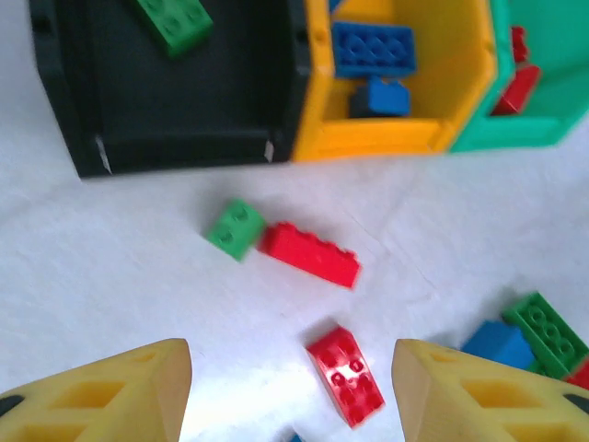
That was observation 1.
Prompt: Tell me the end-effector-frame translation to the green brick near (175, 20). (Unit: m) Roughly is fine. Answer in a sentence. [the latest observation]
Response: Travel 0.07 metres to the left, 0.09 metres up and 0.18 metres forward.

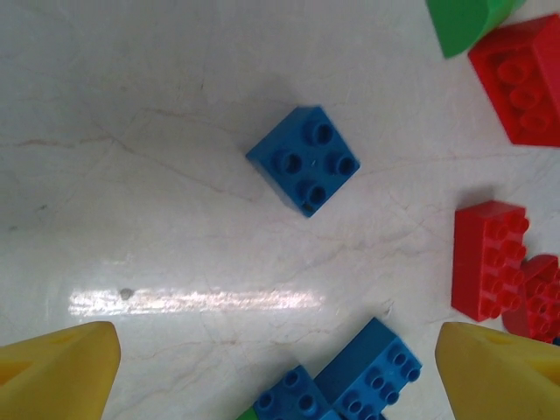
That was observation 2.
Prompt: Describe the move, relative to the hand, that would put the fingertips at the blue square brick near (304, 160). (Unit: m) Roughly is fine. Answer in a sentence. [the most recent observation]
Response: It needs 0.01 metres to the right, 0.03 metres up and 0.05 metres forward.

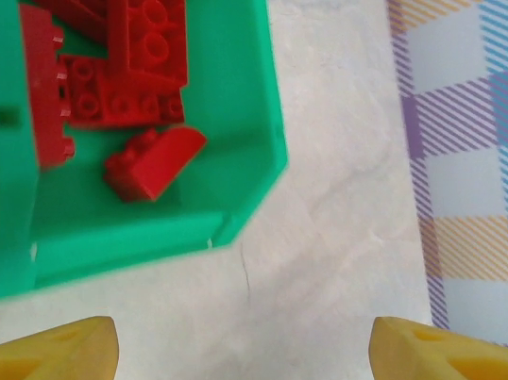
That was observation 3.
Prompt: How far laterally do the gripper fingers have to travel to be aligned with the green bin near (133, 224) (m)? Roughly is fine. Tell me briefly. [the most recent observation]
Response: Just about 0.05 metres to the left.

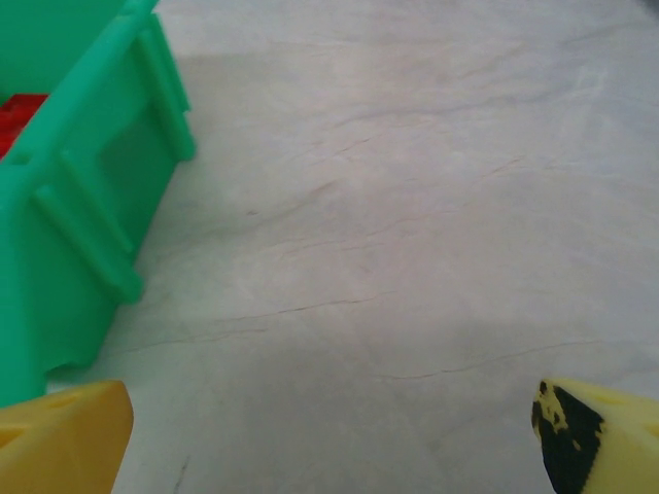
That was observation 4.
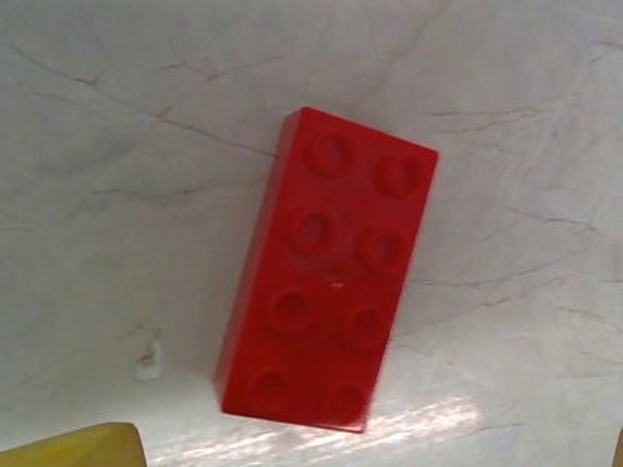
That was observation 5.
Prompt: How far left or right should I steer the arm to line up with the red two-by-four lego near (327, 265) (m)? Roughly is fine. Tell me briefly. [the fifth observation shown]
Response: Should be 0.01 metres to the left.

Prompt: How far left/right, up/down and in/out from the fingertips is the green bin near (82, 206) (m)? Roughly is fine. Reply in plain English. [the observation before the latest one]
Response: 0.08 metres to the left, 0.03 metres up and 0.06 metres forward in the gripper frame.

